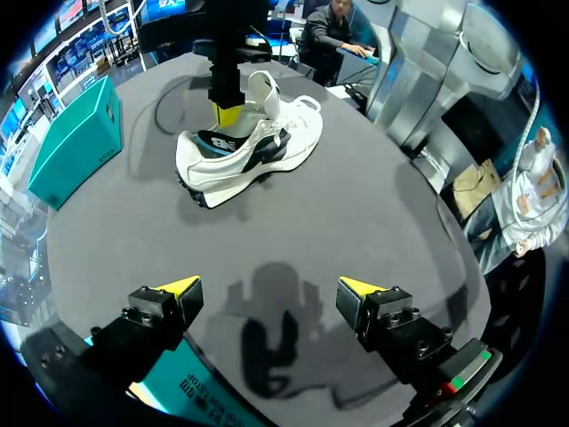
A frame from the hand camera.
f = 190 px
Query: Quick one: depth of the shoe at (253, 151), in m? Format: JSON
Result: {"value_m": 0.252}
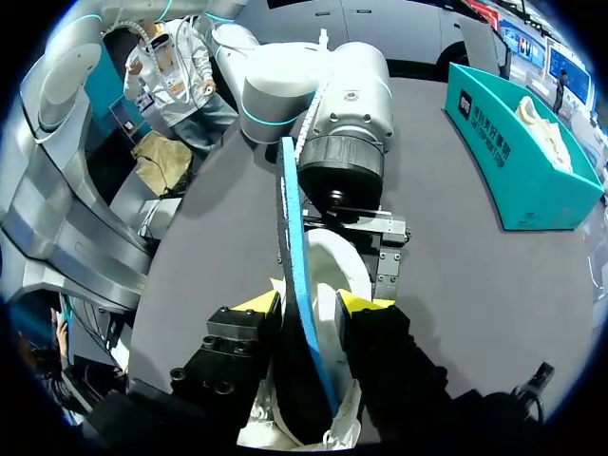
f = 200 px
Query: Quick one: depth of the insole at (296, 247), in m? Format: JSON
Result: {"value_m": 0.098}
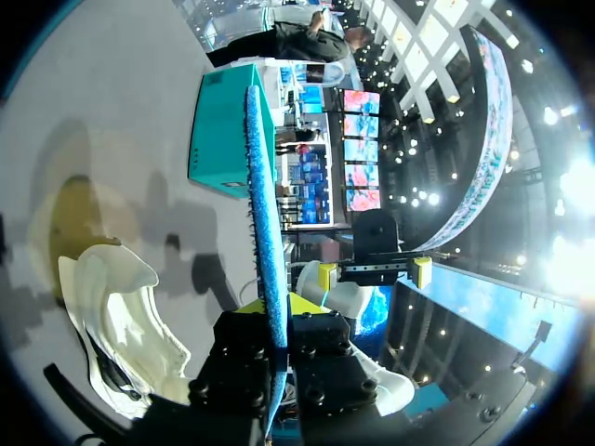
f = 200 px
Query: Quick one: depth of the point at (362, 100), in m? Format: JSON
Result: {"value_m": 5.825}
